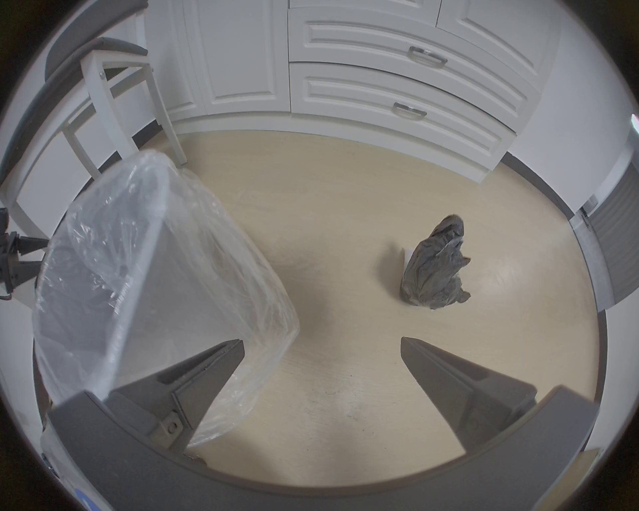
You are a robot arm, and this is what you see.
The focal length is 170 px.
Does the gap between the lens and the point at (431, 318) exceed 47 cm?
(1) No
(2) Yes

1

Depth of the point at (316, 260) from the viewer?
(1) 19 cm
(2) 33 cm

2

distance the point at (268, 227) and the point at (320, 181)
(1) 20 cm
(2) 40 cm

1

Guess how far the point at (416, 343) is from the lens.
(1) 8 cm
(2) 15 cm

1

